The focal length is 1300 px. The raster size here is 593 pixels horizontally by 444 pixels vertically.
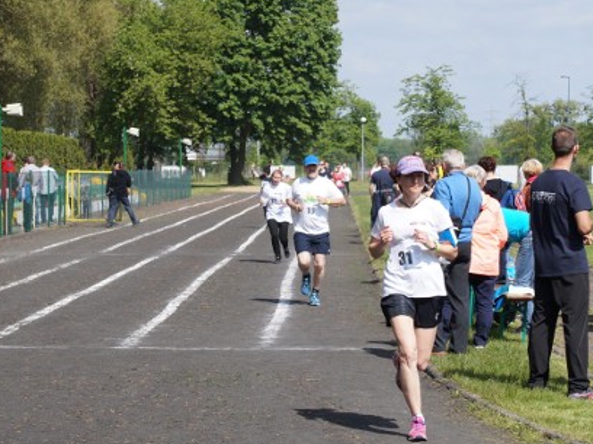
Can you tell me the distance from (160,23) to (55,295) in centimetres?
5216

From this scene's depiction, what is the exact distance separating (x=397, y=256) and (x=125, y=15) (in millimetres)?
62066

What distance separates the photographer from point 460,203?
38.7 ft

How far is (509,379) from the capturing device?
1045 centimetres

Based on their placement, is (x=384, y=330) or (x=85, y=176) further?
(x=85, y=176)

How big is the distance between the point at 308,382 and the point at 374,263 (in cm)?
1291

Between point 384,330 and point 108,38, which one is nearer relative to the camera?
point 384,330

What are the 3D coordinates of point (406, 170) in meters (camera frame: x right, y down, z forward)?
(0.69, -0.32, 8.17)

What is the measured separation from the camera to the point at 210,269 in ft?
73.7

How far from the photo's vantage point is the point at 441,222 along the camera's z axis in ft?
27.2

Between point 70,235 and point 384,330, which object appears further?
point 70,235

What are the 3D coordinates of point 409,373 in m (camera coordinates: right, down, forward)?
(0.70, 0.94, 8.05)

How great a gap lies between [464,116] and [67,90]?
55.5 feet

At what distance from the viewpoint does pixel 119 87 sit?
6496 cm

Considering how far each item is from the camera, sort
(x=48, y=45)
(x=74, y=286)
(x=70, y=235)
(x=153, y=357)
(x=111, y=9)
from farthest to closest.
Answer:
(x=111, y=9)
(x=48, y=45)
(x=70, y=235)
(x=74, y=286)
(x=153, y=357)

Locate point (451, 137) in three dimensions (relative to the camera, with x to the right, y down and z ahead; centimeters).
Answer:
(624, -343, 5227)

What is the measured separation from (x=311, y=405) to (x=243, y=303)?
7.45m

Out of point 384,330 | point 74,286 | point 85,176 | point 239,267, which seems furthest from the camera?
point 85,176

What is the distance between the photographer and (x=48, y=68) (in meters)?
49.6

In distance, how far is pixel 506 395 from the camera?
31.7 feet

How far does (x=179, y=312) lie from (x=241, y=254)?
10323mm

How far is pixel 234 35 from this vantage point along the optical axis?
3133 inches

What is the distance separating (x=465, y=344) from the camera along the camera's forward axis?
1192cm
